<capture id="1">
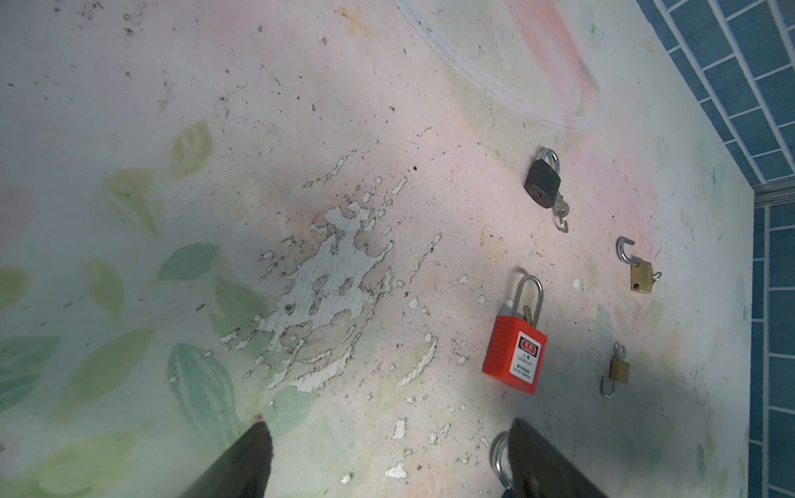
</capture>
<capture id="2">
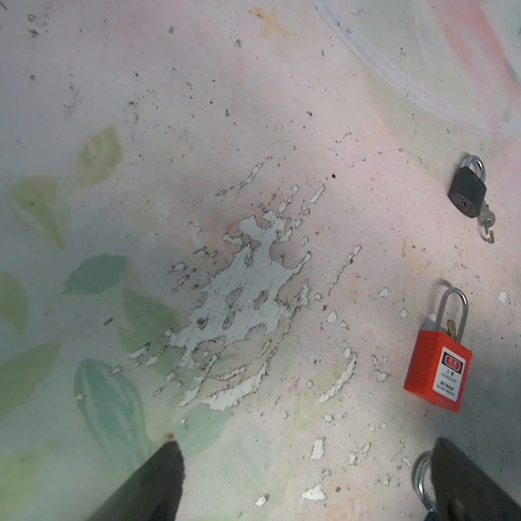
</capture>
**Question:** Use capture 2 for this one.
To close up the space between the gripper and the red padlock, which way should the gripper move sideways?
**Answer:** right

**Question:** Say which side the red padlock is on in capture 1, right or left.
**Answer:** right

